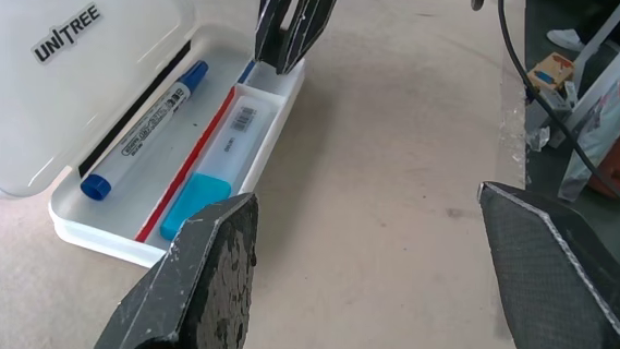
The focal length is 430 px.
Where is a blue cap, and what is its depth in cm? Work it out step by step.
Pixel: (95, 187)
Endpoints: (86, 178), (105, 196)
Size in pixels = sqrt((105 - 86)^2 + (196 - 178)^2) = 26 px
Actual size: about 1.3 cm
Distance from the camera = focal length * actual size / size in pixels = 430 * 1.3 / 26 = 21.5 cm
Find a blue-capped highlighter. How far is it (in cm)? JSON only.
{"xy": [220, 171], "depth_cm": 23.9}
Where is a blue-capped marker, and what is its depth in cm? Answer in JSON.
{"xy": [119, 160], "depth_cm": 22.4}
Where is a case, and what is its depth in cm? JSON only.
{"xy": [93, 26], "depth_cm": 23.6}
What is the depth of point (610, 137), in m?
1.14
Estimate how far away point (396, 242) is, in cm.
24.1
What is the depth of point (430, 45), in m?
0.39
